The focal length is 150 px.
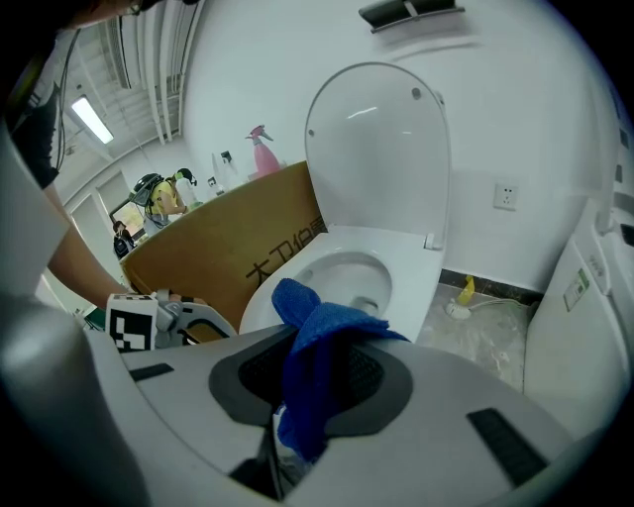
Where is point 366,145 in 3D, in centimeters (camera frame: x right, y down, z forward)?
(11.1, -24.2, 28.6)

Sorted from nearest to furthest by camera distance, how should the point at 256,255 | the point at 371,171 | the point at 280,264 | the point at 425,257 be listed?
the point at 425,257, the point at 371,171, the point at 256,255, the point at 280,264

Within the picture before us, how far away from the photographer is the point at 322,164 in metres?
0.389

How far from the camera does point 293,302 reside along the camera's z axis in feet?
0.369

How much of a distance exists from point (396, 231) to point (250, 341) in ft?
1.224

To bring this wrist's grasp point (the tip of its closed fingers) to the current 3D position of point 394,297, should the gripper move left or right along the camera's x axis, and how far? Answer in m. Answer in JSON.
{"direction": "right", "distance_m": 0.147}

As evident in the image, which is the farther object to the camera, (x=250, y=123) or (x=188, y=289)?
(x=250, y=123)

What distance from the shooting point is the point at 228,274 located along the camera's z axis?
352 millimetres

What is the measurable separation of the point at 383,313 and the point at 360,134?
375mm

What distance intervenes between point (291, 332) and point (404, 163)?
339 mm

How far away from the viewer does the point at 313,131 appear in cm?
34.4

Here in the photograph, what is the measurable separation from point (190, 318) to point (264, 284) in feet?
0.721

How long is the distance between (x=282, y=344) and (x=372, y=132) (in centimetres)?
38.7

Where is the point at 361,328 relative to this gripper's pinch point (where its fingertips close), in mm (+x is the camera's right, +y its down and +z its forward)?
(34, -7, -23)

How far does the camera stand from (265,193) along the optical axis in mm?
382

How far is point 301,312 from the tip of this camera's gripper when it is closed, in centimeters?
0.9

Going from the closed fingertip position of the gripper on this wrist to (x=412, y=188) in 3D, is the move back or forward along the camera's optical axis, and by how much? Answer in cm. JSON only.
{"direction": "forward", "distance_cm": 15.6}

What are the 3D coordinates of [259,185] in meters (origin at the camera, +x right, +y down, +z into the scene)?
(-0.151, -0.177, 0.363)

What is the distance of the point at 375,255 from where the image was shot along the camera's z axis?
1.124 ft

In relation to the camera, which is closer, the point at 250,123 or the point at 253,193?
the point at 253,193

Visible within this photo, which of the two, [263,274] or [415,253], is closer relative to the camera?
[415,253]

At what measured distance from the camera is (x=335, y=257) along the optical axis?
1.446 ft

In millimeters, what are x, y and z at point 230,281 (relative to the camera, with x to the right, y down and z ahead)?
(-225, 76, 359)

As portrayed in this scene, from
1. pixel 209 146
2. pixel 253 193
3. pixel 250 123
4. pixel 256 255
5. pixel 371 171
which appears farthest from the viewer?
pixel 209 146

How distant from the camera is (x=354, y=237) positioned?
41.2 centimetres

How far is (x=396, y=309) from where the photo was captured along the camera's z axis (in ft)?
0.736

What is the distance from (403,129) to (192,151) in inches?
147.38
